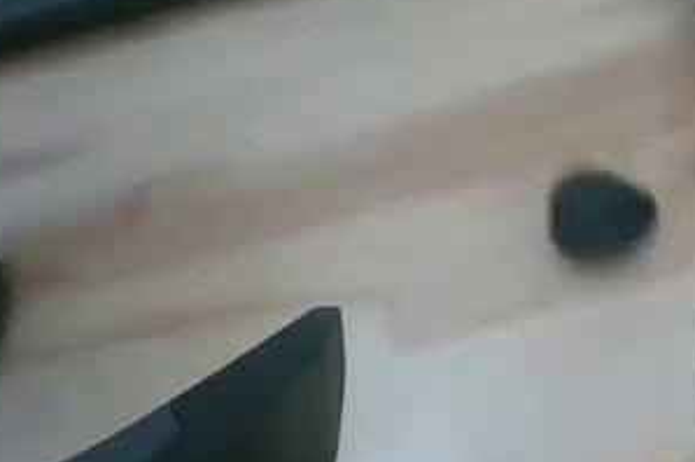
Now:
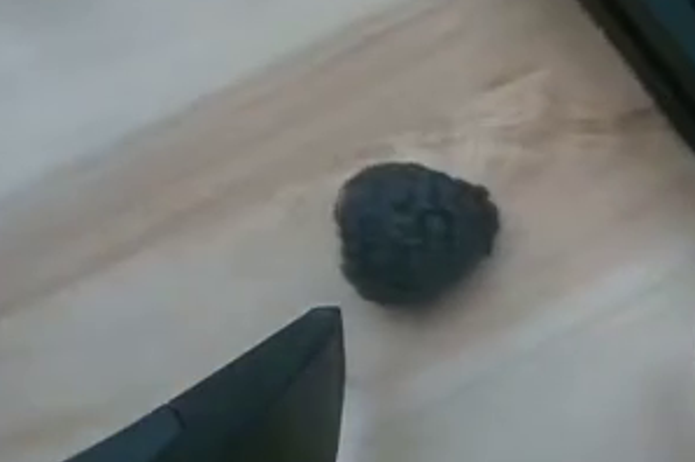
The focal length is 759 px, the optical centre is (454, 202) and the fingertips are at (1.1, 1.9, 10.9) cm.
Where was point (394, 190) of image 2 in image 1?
[589, 189]
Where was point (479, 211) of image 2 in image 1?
[644, 211]
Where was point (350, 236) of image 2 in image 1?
[556, 212]
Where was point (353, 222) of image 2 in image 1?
[558, 204]
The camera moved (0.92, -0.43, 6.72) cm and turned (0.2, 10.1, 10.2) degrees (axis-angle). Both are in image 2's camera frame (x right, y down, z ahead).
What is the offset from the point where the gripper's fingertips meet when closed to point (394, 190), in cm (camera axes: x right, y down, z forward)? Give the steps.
Same point in image 1: (589, 189)
Lens distortion: small
With the camera's turn undone = (589, 189) rotated by (-0.2, -10.1, -10.2) degrees = (450, 180)
Parallax in x = 450 − 394 = 56 px
Pixels from centre = 450 − 454 = -4 px
Depth = (focal length × move right − pixels from centre × move ahead) ÷ parallax = (759 × 0.92 − (-4) × 6.72) ÷ 56 = (698.28 − (-26.88)) ÷ 56 = 725.16 ÷ 56 = 12.9 cm
Right of the camera = (x − centre x) × depth ÷ focal length = (394 − 454) × 12.9 ÷ 759 = -1.0 cm
Down from the camera = (y − centre y) × depth ÷ focal length = (190 − 202) × 12.9 ÷ 759 = -0.2 cm
Offset = (right, down, depth) − fingertips = (-1.0, -0.2, 12.9) − (1.1, 1.9, 10.9) = (-2.1, -2.1, 2.0) cm
Is that point where the fingertips would close? no
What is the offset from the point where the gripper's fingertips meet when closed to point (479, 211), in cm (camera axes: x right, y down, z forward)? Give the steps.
Same point in image 1: (644, 211)
Lens distortion: small, but the parallax is too slight for a reliable depth
Depth ≈ 12.6 cm
Right of the camera = (x − centre x) × depth ÷ focal length = (479 − 454) × 12.6 ÷ 759 = 0.4 cm
Down from the camera = (y − centre y) × depth ÷ focal length = (211 − 202) × 12.6 ÷ 759 = 0.1 cm
Offset = (right, down, depth) − fingertips = (0.4, 0.1, 12.6) − (1.1, 1.9, 10.9) = (-0.7, -1.8, 1.7) cm
Is that point where the fingertips would close? no
